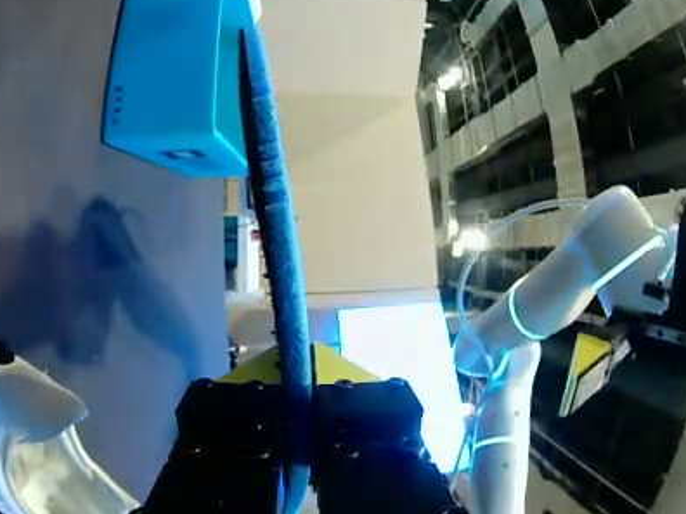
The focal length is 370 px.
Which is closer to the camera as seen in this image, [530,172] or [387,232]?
[387,232]

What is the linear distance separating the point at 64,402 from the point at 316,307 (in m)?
2.27

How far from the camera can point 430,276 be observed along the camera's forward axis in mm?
2515

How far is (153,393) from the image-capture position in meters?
0.48

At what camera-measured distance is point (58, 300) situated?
267 millimetres

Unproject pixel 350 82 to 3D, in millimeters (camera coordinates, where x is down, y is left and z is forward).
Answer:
(-1309, -80, 2540)

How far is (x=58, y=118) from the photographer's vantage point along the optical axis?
24.8 centimetres

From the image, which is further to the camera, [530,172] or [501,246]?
[501,246]

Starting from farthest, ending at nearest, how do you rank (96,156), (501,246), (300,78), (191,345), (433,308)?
(501,246) > (300,78) > (433,308) > (191,345) > (96,156)

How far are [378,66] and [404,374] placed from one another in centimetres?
211.2

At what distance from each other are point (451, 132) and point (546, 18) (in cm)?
293.7

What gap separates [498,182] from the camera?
5850 millimetres

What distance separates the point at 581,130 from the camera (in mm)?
3908

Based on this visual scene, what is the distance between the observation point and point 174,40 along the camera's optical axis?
0.33m

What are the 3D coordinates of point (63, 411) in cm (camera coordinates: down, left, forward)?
(8.7, 13.8, 13.6)

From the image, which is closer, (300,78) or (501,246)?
(300,78)

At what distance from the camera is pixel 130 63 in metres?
0.33

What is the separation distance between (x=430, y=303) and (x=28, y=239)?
2.21 metres

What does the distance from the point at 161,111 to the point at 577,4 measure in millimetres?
5272

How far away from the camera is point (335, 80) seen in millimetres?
2521

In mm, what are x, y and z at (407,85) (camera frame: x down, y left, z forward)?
(-1304, -531, 2585)

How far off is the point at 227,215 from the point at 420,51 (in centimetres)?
184.8

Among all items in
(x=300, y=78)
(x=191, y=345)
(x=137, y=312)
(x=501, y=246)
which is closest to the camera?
(x=137, y=312)
